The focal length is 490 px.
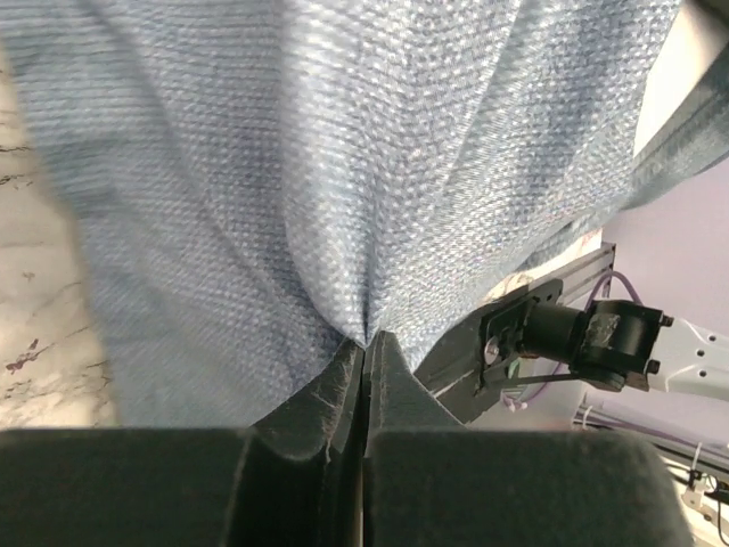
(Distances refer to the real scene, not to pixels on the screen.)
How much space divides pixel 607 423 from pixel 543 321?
413 millimetres

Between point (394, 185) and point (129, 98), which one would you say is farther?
point (129, 98)

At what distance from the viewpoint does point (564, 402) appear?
0.734 metres

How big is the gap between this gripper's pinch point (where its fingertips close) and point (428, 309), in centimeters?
2.0

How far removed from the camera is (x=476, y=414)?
516mm

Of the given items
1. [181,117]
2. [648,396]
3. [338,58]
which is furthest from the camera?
[648,396]

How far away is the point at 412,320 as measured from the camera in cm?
14.8

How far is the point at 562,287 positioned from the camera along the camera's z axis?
61.8cm

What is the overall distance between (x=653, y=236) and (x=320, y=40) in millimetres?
760

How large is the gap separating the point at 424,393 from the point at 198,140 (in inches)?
3.84

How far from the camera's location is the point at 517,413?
0.597 metres

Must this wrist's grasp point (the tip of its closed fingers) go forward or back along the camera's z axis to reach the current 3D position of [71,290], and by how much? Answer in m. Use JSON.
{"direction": "forward", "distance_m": 0.058}

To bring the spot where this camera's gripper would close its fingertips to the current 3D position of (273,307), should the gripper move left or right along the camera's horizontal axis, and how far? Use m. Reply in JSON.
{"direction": "left", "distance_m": 0.029}

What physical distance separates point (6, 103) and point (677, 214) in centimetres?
77.6

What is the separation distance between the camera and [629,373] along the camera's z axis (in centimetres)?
44.7

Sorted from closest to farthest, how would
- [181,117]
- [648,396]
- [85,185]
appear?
[181,117]
[85,185]
[648,396]

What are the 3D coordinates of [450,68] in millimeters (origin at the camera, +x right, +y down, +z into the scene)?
(21, -49, 116)

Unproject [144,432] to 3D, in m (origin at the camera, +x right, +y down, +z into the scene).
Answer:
(-0.015, 0.011, 0.035)

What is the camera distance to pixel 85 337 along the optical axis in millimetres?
215

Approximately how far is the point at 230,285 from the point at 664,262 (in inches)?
29.60

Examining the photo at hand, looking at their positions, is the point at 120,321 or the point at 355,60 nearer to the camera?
the point at 355,60

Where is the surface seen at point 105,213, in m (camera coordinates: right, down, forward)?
(-0.090, -0.021, 0.176)

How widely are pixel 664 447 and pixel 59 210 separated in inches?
34.34

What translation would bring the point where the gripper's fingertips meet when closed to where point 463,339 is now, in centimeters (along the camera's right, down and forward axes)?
(9.0, 4.1, 30.6)

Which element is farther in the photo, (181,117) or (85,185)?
(85,185)

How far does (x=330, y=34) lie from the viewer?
10.7 centimetres

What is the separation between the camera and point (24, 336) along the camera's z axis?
0.198 metres
